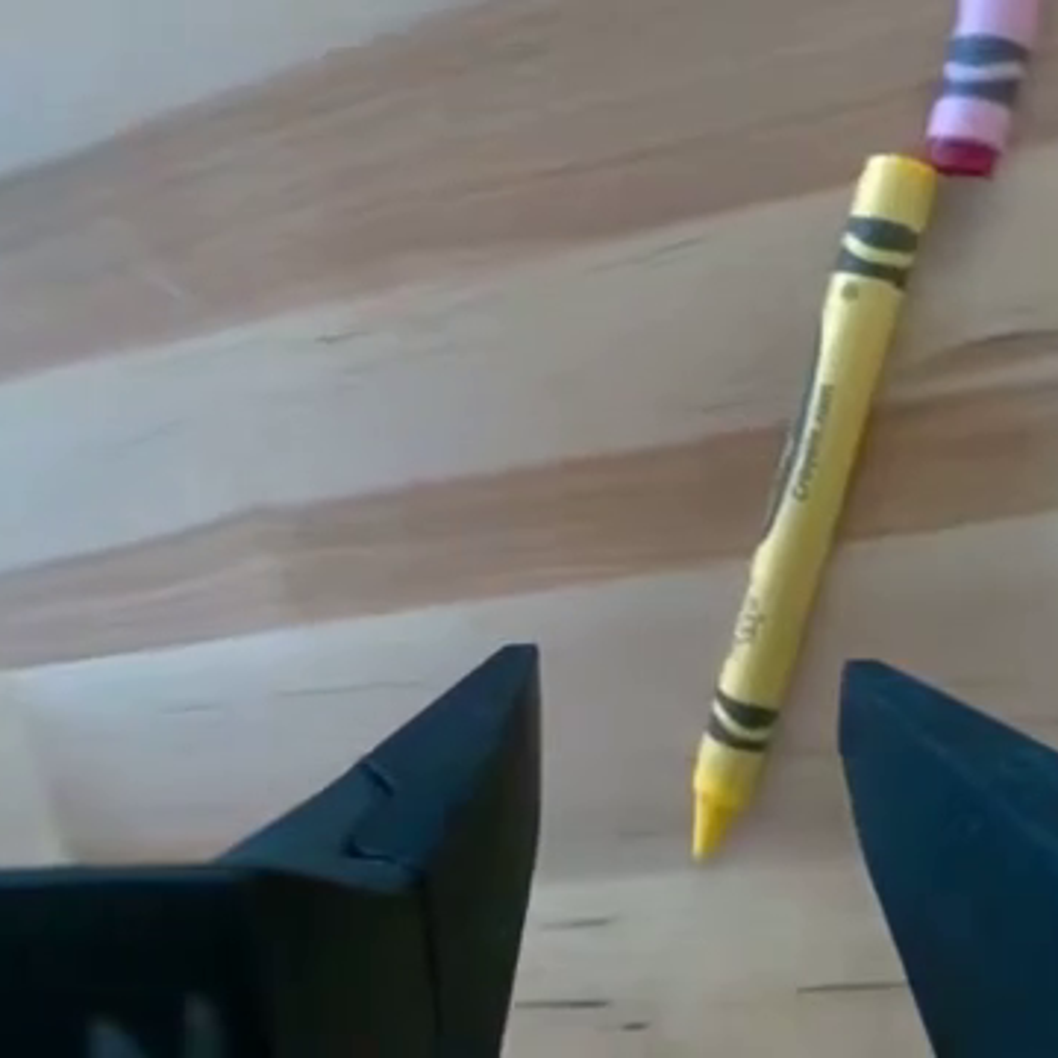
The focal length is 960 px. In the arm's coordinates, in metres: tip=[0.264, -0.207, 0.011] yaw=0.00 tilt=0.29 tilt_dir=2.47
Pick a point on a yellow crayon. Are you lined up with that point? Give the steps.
Yellow crayon: at (803, 483)
Spot straight below the gripper: (734, 649)
Error right in the image ≈ 0.009 m
Error up in the image ≈ 0.022 m
Image right, in the arm's axes = (cos(yaw), sin(yaw)) = (cos(0.00), sin(0.00)) = (1.000, 0.000)
Image up, in the arm's axes = (-sin(yaw), cos(yaw)) = (0.000, 1.000)
Move = error right · image right + error up · image up = 0.009 · (1.000, 0.000) + 0.022 · (0.000, 1.000) = (0.009, 0.022) m
Goal = tip + move = (0.264, -0.207) + (0.009, 0.022) = (0.273, -0.185) m
Distance to move = √(0.009² + 0.022²) = 0.024 m
Lined up (within 0.02 m)? 0.024 ≥ 0.02, so no
